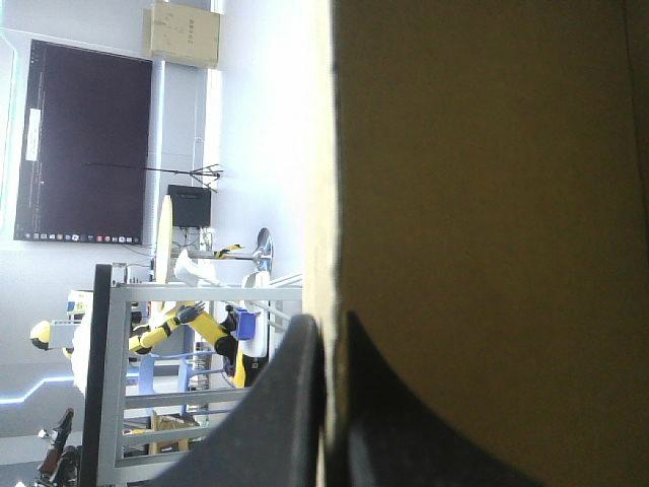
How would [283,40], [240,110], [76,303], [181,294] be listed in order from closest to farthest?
[181,294], [76,303], [283,40], [240,110]

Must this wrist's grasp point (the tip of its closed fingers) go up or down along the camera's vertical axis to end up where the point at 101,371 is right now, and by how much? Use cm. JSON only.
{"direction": "down", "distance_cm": 43.1}

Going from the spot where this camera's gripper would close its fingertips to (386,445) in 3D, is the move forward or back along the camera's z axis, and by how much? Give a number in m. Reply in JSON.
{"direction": "back", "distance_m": 0.054}

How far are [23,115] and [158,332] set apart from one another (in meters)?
3.037

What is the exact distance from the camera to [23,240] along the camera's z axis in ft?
16.115

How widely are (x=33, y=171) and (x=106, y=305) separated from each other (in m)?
4.098

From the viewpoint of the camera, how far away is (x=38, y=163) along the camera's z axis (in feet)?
16.281

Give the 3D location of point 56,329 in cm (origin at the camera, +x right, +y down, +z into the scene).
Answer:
(-126.5, 53.2, 242.3)

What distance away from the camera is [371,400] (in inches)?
3.12

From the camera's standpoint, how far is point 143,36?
5.357 m

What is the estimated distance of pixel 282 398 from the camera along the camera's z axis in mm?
81

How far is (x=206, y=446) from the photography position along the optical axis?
0.068 m

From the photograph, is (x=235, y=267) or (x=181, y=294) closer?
(x=181, y=294)

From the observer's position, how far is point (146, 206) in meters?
5.315

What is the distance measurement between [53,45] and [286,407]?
5.903 meters

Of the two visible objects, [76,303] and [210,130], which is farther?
[210,130]

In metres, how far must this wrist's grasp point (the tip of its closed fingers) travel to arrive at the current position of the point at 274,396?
0.040

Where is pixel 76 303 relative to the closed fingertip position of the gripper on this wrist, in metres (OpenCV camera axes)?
(-1.197, 0.388, 2.358)

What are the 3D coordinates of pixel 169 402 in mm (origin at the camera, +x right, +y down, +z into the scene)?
(-742, 906, 2484)

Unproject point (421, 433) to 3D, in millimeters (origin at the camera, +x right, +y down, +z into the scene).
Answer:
(14, 30, 70)

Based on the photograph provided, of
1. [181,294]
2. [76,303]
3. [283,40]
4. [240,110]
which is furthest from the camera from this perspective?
[240,110]

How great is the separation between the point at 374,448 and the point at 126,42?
5.922 m

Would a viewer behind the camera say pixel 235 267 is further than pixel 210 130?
No

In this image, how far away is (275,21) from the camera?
386.1 centimetres

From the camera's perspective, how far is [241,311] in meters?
2.489

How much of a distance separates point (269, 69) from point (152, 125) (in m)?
2.027

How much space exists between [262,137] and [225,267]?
1.056m
